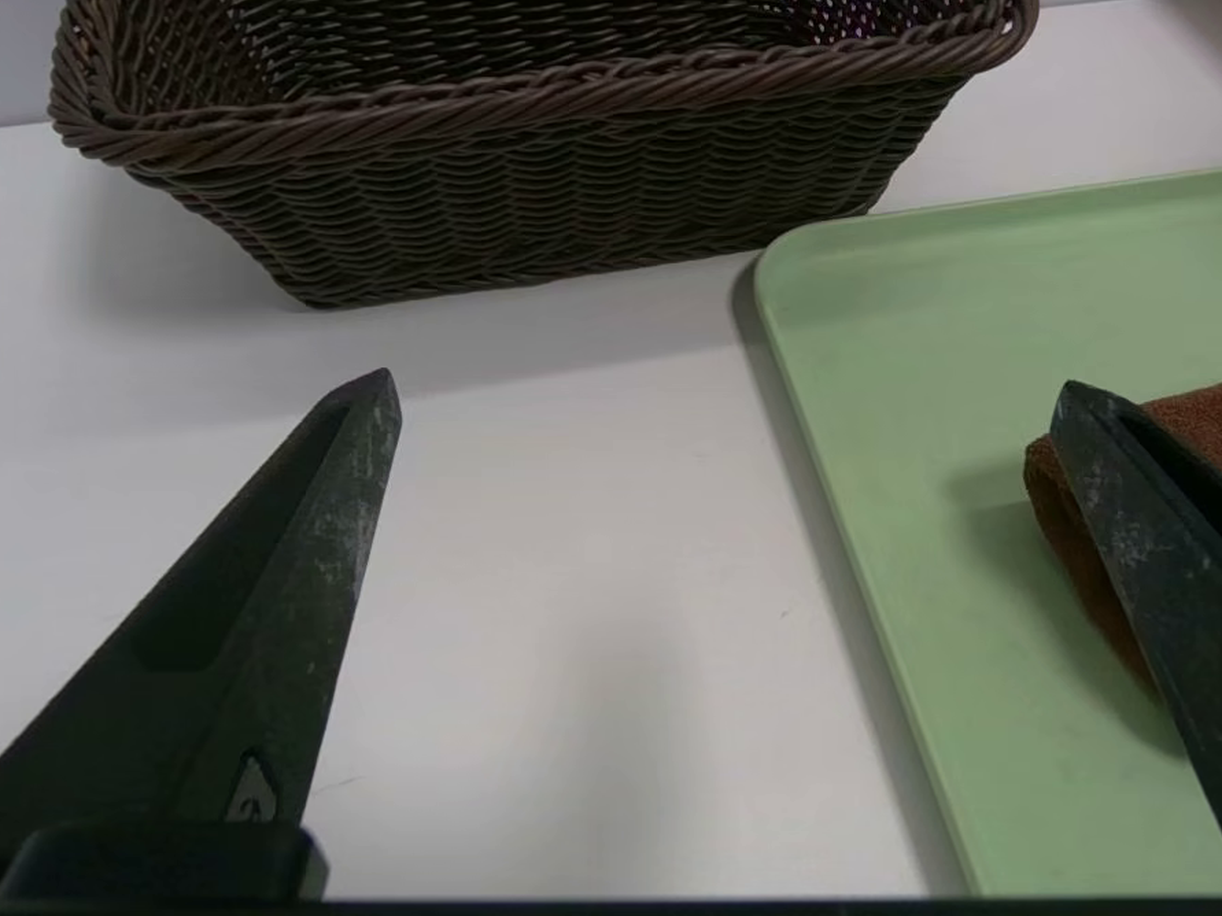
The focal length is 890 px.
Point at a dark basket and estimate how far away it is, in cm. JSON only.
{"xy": [458, 109], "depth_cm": 24.0}
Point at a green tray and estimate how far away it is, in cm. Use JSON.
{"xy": [1117, 287], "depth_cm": 32.9}
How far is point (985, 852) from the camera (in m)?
0.211
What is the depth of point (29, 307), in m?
0.342
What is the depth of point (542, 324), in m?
0.329
